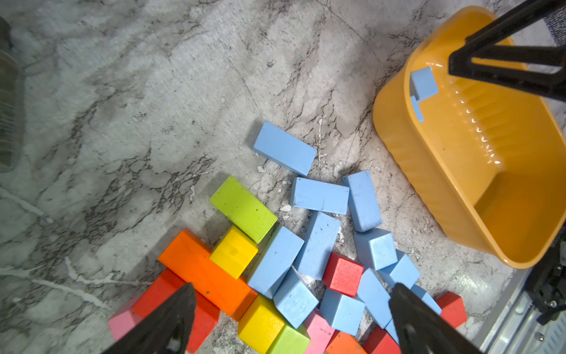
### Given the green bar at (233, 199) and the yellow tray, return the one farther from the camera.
the yellow tray

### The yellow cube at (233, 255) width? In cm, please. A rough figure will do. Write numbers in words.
three centimetres

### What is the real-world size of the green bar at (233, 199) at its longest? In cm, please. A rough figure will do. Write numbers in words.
six centimetres

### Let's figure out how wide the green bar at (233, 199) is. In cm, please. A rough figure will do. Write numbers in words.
three centimetres

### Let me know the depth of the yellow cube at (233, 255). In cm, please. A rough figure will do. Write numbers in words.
sixteen centimetres

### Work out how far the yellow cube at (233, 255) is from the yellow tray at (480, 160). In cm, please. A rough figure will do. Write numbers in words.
thirty-four centimetres

